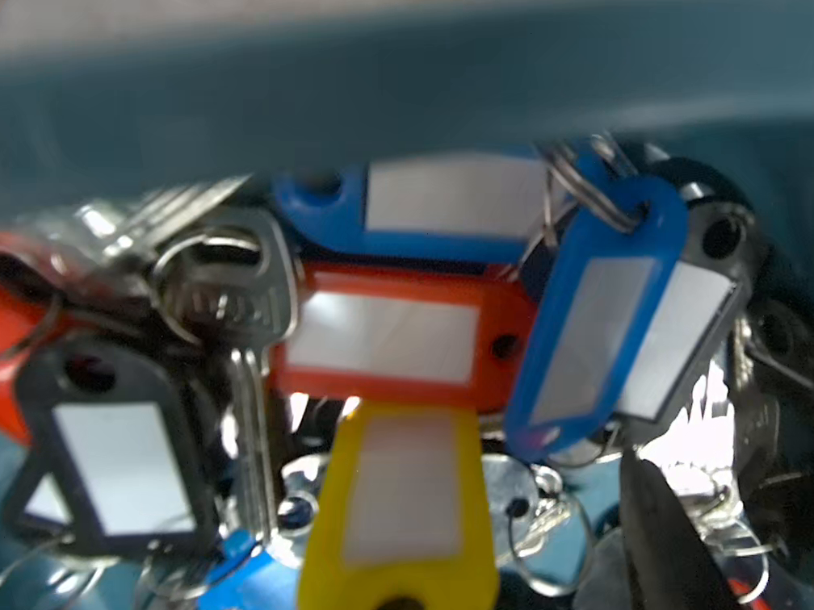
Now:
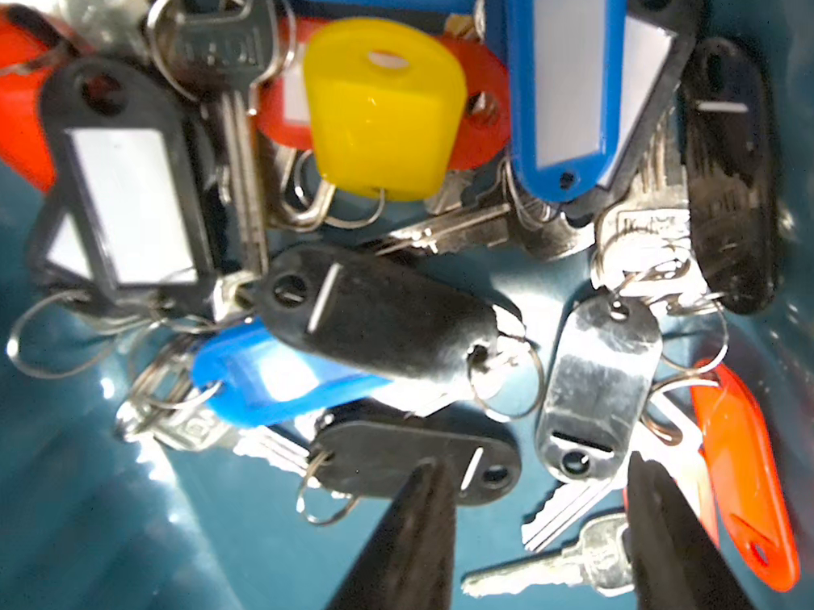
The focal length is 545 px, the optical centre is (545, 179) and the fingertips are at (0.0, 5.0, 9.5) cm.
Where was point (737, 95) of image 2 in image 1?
[798, 365]
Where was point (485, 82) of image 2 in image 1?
[515, 325]
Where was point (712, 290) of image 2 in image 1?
[758, 539]
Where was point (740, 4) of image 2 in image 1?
[802, 261]
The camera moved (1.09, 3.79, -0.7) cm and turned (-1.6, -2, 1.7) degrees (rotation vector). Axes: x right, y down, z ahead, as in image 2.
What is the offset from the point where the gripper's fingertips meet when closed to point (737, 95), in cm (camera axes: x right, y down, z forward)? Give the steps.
Match in image 1: (798, 365)
Lens distortion: small
With the camera's turn undone = (798, 365) rotated by (1.6, 2, -1.7) degrees = (824, 343)
Parallax in y = 343 - 95 = 248 px
Pixels from centre = 343 - 179 = 164 px
Depth = (focal length × move down - pixels from centre × move ahead) / parallax = (545 × 3.79 - 164 × (-0.7)) / 248 = (2065.55 - (-114.8)) / 248 = 2180.35 / 248 = 8.8 cm
Right of the camera = (x - centre x) × depth / focal length = (737 - 545) × 8.8 / 545 = 3.1 cm
Down from the camera = (y - centre y) × depth / focal length = (95 - 179) × 8.8 / 545 = -1.4 cm
From the fingertips = (right, down, depth) - fingertips = (3.1, -1.4, 8.8) - (0.0, 5.0, 9.5) = (3.1, -6.4, -0.7) cm
Between the fingers? no
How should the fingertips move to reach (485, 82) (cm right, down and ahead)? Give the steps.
Match in image 1: (515, 325)
Lens distortion: small
With the camera's turn undone = (515, 325) rotated by (1.6, 2, -1.7) degrees = (538, 309)
Parallax in y = 309 - 82 = 227 px
Pixels from centre = 309 - 179 = 130 px
Depth = (focal length × move down - pixels from centre × move ahead) / parallax = (545 × 3.79 - 130 × (-0.7)) / 227 = (2065.55 - (-91)) / 227 = 2156.55 / 227 = 9.5 cm
Right of the camera = (x - centre x) × depth / focal length = (485 - 545) × 9.5 / 545 = -1.0 cm
Down from the camera = (y - centre y) × depth / focal length = (82 - 179) × 9.5 / 545 = -1.7 cm
From the fingertips = (right, down, depth) - fingertips = (-1.0, -1.7, 9.5) - (0.0, 5.0, 9.5) = (-1.0, -6.7, 0.0) cm
Between the fingers? no
